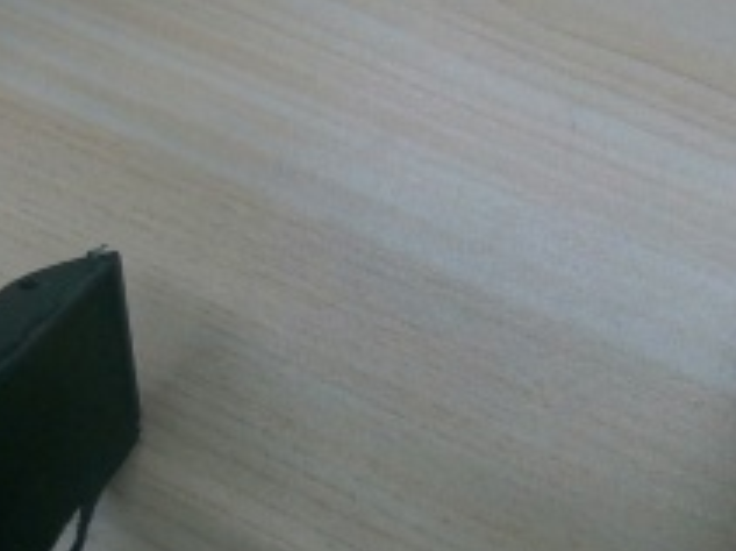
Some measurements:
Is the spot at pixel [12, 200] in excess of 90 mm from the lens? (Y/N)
Y
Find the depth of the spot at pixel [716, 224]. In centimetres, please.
10.7 cm
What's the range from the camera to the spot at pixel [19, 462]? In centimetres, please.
6.5 cm
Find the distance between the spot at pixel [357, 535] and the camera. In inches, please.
3.7 in
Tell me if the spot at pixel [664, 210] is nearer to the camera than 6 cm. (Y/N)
N
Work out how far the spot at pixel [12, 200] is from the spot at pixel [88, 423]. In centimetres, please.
5.5 cm
